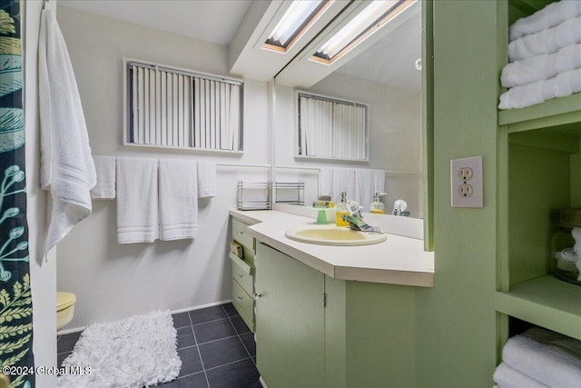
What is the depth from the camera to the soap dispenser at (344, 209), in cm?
146.7
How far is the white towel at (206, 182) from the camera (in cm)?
207.8
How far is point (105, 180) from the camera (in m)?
1.770
